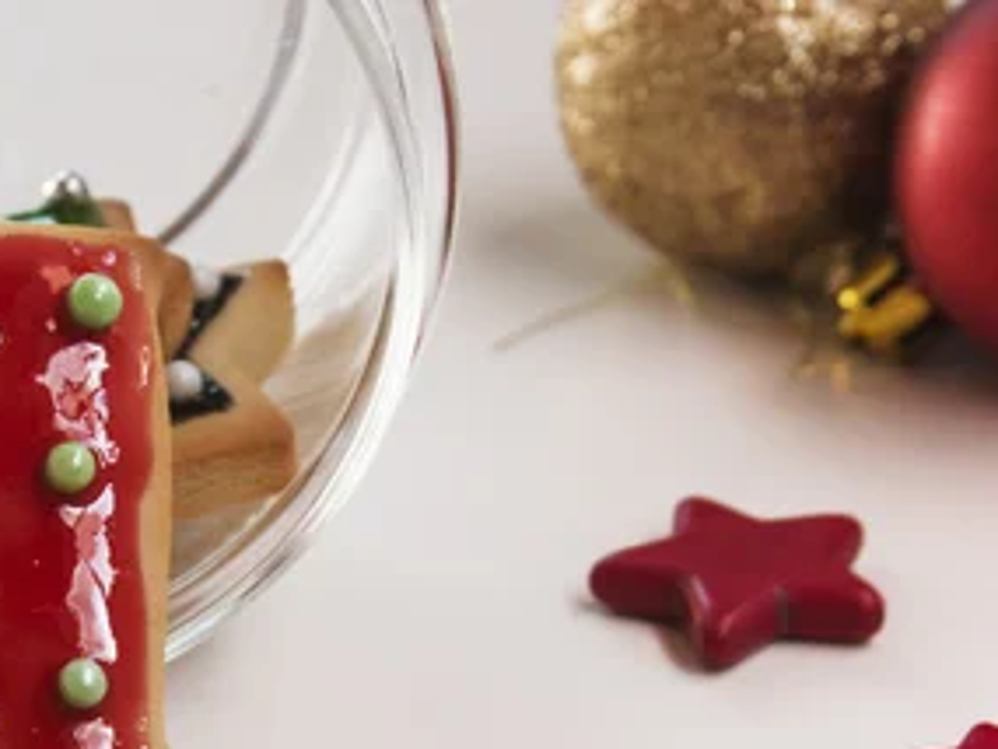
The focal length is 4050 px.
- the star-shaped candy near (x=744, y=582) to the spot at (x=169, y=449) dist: 0.073 m
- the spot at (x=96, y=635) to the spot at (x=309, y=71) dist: 0.103 m
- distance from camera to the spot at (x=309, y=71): 0.483 m
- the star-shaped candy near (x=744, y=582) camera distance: 0.454 m
